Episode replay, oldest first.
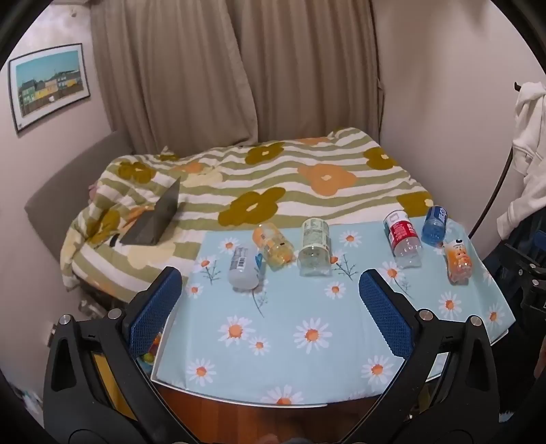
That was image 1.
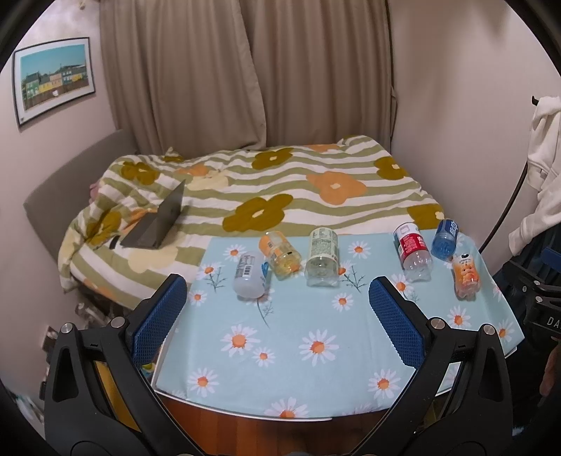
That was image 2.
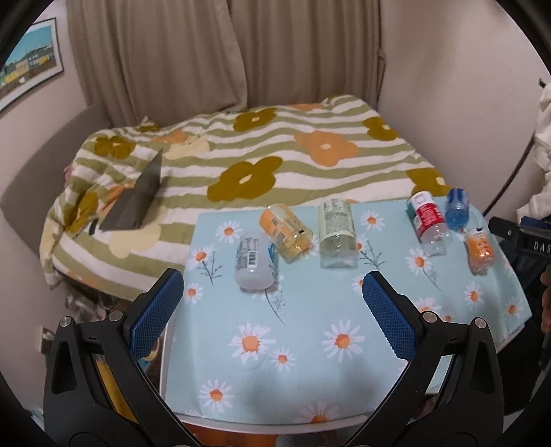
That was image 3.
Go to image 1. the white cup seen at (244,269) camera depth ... 365 mm
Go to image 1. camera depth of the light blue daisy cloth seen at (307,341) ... 293 mm
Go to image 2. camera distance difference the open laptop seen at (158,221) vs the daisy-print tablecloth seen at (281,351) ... 433 mm
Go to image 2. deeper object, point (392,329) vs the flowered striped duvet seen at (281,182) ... the flowered striped duvet seen at (281,182)
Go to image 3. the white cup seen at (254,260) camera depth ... 292 mm
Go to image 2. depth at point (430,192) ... 1025 mm
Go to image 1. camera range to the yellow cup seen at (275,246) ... 401 mm
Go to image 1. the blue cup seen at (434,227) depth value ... 376 mm
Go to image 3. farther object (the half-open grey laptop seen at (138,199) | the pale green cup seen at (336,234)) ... the half-open grey laptop
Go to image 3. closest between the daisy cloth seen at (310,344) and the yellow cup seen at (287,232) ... the daisy cloth
